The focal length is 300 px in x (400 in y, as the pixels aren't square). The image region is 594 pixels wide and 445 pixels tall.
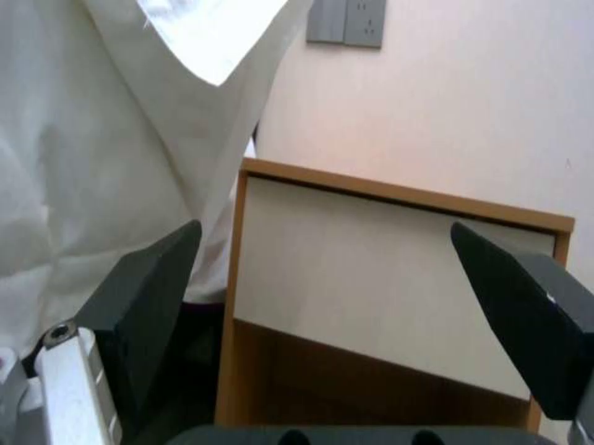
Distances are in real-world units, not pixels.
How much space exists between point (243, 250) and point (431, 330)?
24.4cm

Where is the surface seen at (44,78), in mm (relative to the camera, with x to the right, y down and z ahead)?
(-141, -60, 166)

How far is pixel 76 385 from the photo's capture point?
0.060 metres

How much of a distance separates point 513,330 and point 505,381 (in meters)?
0.329

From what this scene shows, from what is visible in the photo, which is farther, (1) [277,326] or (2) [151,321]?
(1) [277,326]

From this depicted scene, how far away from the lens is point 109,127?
0.199 m

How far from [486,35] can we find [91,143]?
723 mm

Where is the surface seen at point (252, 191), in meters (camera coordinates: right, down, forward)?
(-0.058, -0.030, 0.392)

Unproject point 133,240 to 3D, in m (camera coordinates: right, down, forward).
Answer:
(-0.130, 0.010, 0.238)

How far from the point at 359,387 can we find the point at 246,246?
0.428 meters

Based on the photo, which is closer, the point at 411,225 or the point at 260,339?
the point at 411,225

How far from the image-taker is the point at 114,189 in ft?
0.692

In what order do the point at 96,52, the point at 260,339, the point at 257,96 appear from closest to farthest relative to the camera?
the point at 96,52 < the point at 257,96 < the point at 260,339

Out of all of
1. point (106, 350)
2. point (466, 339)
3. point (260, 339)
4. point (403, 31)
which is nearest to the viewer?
point (106, 350)

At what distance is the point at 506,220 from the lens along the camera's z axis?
0.320 m

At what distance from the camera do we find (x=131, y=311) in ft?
0.253

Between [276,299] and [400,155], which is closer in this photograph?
[276,299]

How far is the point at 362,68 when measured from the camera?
67.4 cm

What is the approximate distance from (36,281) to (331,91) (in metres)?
0.616

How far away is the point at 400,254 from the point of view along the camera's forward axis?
35.8 cm

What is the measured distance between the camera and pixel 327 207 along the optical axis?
1.220ft

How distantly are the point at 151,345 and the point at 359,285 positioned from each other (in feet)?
1.013

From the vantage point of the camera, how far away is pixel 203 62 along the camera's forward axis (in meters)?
0.144
